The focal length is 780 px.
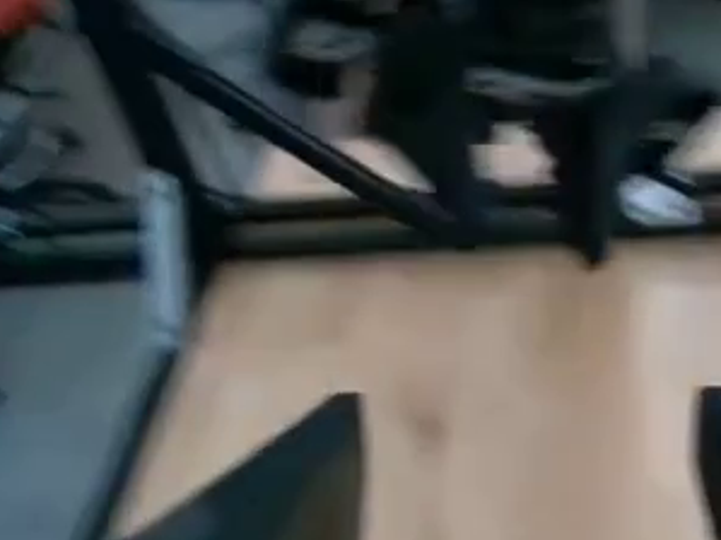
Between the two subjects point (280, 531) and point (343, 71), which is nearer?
point (280, 531)

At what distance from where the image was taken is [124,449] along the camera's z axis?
62.3cm

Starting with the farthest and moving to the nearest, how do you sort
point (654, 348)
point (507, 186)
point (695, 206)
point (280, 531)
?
1. point (507, 186)
2. point (695, 206)
3. point (654, 348)
4. point (280, 531)

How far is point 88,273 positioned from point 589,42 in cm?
63.9

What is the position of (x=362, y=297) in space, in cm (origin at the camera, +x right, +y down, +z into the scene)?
(0.4, 2.5, 70.2)

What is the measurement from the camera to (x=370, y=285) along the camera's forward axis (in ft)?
2.332

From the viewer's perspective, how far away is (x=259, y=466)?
0.082 m

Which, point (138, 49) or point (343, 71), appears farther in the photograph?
point (138, 49)

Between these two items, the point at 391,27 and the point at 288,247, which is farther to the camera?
the point at 288,247

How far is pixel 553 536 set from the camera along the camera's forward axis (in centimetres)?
48.9

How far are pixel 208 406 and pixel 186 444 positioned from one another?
0.038 m

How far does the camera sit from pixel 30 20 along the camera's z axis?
130.15 inches

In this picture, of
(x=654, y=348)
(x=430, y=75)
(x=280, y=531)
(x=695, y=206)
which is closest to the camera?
(x=280, y=531)

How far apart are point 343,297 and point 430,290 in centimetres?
7.9

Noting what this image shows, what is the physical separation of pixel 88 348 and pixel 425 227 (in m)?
1.467

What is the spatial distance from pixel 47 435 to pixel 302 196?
1.232 m

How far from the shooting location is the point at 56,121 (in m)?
2.995

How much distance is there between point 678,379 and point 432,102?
37.1cm

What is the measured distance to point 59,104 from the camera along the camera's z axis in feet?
10.186

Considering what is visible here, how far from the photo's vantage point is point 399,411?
0.596 meters

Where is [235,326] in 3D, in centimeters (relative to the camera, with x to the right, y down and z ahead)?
(-10.8, 5.1, 70.9)

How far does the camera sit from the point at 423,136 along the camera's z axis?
288 millimetres

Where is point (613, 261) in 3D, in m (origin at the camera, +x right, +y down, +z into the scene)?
(0.221, -0.008, 0.665)
